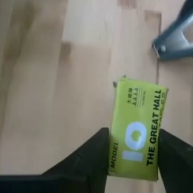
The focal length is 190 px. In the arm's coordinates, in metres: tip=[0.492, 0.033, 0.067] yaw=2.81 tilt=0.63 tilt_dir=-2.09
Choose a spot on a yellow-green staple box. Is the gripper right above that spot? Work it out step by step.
Yellow-green staple box: pixel (137, 128)
Where the gripper would land: (132, 137)
Error right in the picture: about -0.001 m
Error up in the picture: about 0.003 m
Picture right, in the arm's axes = (cos(yaw), sin(yaw)) = (cos(2.81), sin(2.81)) = (-0.946, 0.326)
Picture up, in the arm's axes = (-sin(yaw), cos(yaw)) = (-0.326, -0.946)
Move = error right * picture right + error up * picture up = -0.001 * (-0.946, 0.326) + 0.003 * (-0.326, -0.946) = (0.000, -0.003) m
Goal = tip + move = (0.492, 0.033) + (0.000, -0.003) = (0.492, 0.030) m
Length of the move = sqrt(0.000^2 + (-0.003)^2) = 0.003 m
Lined up (within 0.02 m)? 0.003 < 0.02, so yes
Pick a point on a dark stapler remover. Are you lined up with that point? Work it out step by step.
Dark stapler remover: pixel (174, 43)
Where the gripper would land: (132, 137)
Error right in the picture: about 0.050 m
Error up in the picture: about 0.088 m
Picture right, in the arm's axes = (cos(yaw), sin(yaw)) = (cos(2.81), sin(2.81)) = (-0.946, 0.326)
Picture up, in the arm's axes = (-sin(yaw), cos(yaw)) = (-0.326, -0.946)
Move = error right * picture right + error up * picture up = 0.050 * (-0.946, 0.326) + 0.088 * (-0.326, -0.946) = (-0.076, -0.067) m
Goal = tip + move = (0.492, 0.033) + (-0.076, -0.067) = (0.416, -0.034) m
Length of the move = sqrt((-0.076)^2 + (-0.067)^2) = 0.101 m
Lined up (within 0.02 m)? 0.101 >= 0.02, so no
